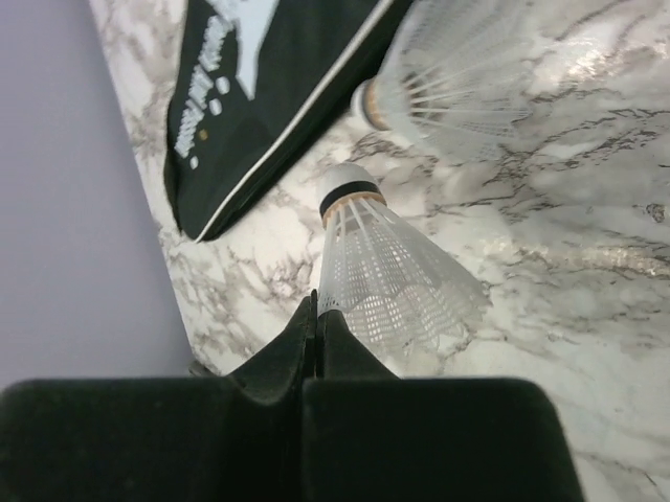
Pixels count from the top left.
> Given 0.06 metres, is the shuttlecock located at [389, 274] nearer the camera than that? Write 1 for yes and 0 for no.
0
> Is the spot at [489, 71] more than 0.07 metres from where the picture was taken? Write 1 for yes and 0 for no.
1
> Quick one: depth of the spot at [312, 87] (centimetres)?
22 centimetres
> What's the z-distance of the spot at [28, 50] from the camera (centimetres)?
52 centimetres
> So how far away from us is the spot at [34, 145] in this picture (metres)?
0.54 metres
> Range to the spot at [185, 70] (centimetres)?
34 centimetres
